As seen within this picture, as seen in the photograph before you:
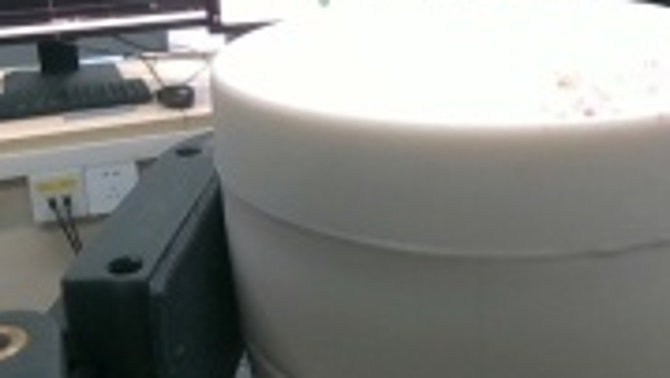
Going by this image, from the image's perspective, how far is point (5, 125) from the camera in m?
1.37

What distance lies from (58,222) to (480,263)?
4.540 feet

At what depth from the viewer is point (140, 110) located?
1.43 meters

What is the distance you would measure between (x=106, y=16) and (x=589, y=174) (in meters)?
1.64

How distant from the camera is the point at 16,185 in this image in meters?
1.33

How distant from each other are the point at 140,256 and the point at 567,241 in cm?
3.8

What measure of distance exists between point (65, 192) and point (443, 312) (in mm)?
1366

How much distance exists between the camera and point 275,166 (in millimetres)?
69

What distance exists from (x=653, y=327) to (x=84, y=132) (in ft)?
4.47

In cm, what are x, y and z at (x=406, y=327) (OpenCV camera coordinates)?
(0.6, 1.1, 6.7)

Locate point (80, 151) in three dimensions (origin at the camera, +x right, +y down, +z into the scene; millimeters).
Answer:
(-406, -62, 1345)

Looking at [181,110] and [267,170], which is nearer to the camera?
[267,170]

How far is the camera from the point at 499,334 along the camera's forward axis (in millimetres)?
65

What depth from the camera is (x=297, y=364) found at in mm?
76

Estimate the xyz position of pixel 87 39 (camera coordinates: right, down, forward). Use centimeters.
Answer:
(-47.4, -29.1, 159.9)

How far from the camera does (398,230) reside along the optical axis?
6.3 centimetres

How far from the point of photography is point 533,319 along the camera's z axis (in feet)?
0.21

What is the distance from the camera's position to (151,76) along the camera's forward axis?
160.8 cm

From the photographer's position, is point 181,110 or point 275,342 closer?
point 275,342
